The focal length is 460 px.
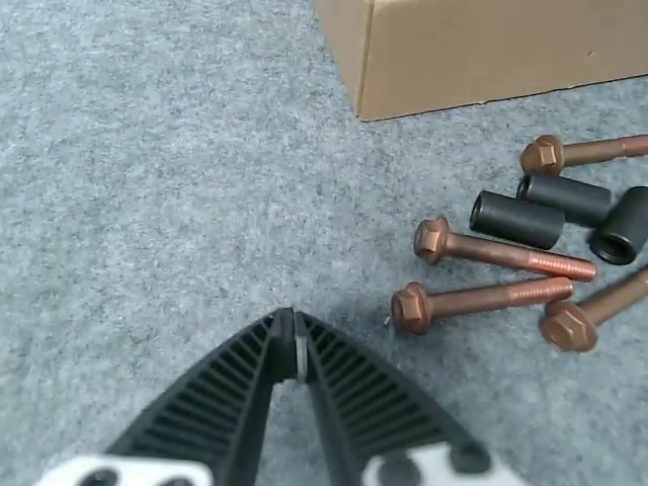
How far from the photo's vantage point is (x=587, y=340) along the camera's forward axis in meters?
0.17

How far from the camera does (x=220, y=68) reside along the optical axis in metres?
0.25

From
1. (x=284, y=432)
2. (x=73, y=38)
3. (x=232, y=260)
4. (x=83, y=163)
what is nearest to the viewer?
(x=284, y=432)

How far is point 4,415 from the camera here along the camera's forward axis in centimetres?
16.3

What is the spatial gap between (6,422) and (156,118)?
14.6cm

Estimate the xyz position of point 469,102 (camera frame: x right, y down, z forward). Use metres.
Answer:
(0.076, -0.072, 0.237)

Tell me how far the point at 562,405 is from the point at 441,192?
10.0 centimetres

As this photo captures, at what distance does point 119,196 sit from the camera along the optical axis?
206mm

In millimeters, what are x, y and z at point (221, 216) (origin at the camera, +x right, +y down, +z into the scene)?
(-45, -12, 204)

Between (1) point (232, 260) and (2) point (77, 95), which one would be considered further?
(2) point (77, 95)

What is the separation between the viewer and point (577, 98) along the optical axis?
0.807ft

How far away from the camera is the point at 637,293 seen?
0.18m

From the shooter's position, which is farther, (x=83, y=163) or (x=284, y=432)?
(x=83, y=163)

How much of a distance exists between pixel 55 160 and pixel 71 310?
0.08m

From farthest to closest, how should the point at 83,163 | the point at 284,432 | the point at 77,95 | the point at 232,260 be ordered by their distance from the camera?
1. the point at 77,95
2. the point at 83,163
3. the point at 232,260
4. the point at 284,432

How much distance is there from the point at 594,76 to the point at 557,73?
0.03m

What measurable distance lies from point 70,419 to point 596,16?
27.2 cm

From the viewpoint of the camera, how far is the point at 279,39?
0.26 meters

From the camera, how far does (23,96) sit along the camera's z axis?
9.22 inches

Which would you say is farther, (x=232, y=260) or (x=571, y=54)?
(x=571, y=54)

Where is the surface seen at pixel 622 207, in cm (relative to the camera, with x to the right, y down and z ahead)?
(12.9, -1.5, 19.7)

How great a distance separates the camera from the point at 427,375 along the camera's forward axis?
0.17 m

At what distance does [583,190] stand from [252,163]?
14.8 cm
